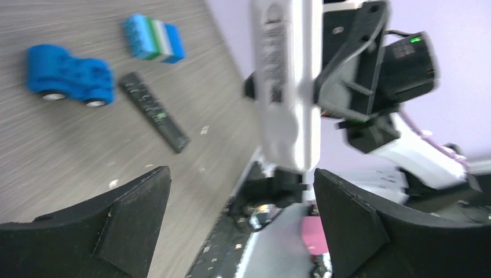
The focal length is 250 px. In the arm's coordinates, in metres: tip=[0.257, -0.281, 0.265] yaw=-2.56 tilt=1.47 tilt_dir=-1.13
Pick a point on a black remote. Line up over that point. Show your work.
Black remote: at (132, 85)
Where the gripper would land: (53, 221)
Gap right in the image ≈ 0.031 m
Gap up in the image ≈ 0.212 m
Image right, in the arm's axes = (cos(yaw), sin(yaw)) = (cos(-2.56), sin(-2.56)) = (-0.836, -0.549)
Image up, in the arm's axes = (-sin(yaw), cos(yaw)) = (0.549, -0.836)
Move = gap right × image right + gap up × image up = 0.031 × (-0.836, -0.549) + 0.212 × (0.549, -0.836) = (0.090, -0.194) m
Goal = tip + move = (0.257, -0.281) + (0.090, -0.194) = (0.347, -0.475) m
Distance to move = √(0.090² + (-0.194)²) = 0.214 m
Lined up before moving (within 0.02 m)? 0.214 ≥ 0.02, so no
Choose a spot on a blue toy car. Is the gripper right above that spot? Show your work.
Blue toy car: at (65, 76)
Where the gripper would land: (53, 221)
Gap right in the image ≈ -0.056 m, ignoring height (the point only appears right of the landing spot because of the viewpoint)
Gap up in the image ≈ 0.147 m
Image right, in the arm's axes = (cos(yaw), sin(yaw)) = (cos(-2.56), sin(-2.56)) = (-0.836, -0.549)
Image up, in the arm's axes = (-sin(yaw), cos(yaw)) = (0.549, -0.836)
Move = gap right × image right + gap up × image up = -0.056 × (-0.836, -0.549) + 0.147 × (0.549, -0.836) = (0.128, -0.092) m
Goal = tip + move = (0.257, -0.281) + (0.128, -0.092) = (0.385, -0.373) m
Distance to move = √(0.128² + (-0.092)²) = 0.158 m
Lined up (within 0.02 m)? 0.158 ≥ 0.02, so no
